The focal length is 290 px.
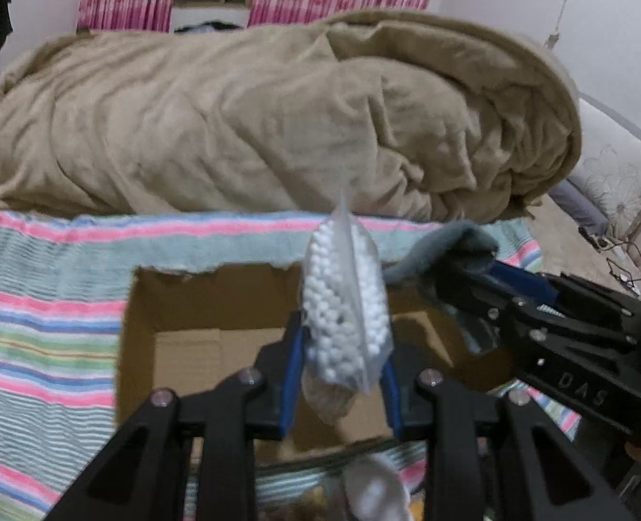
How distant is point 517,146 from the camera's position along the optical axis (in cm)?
36.2

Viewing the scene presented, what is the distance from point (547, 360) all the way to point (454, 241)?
7.3 cm

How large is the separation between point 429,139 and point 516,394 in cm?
35.0

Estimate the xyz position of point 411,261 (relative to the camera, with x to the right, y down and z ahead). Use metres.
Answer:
(0.044, 0.001, 0.136)

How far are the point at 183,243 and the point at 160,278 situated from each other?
0.09 meters

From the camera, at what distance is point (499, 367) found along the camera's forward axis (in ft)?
0.59

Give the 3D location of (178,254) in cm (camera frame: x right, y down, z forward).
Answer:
(-13.4, -0.5, 25.4)

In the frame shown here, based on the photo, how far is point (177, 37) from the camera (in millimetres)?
424

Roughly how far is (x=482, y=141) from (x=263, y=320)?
0.39m

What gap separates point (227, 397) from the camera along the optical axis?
0.07 metres

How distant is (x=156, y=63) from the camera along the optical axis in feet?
1.18

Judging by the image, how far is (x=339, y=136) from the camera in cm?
30.5

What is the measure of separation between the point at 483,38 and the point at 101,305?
1.803 ft

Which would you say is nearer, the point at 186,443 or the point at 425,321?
the point at 186,443

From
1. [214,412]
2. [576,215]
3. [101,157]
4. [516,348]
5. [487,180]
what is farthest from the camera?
[576,215]

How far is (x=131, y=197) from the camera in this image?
0.928ft

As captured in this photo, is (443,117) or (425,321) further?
(443,117)

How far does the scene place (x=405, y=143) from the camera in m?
0.34

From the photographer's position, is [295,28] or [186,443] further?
[295,28]

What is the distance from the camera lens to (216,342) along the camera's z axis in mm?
212

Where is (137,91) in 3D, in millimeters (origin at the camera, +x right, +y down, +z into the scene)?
(-266, -236, 306)

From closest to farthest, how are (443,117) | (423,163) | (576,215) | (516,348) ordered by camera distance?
(516,348), (443,117), (423,163), (576,215)

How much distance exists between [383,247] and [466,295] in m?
0.20
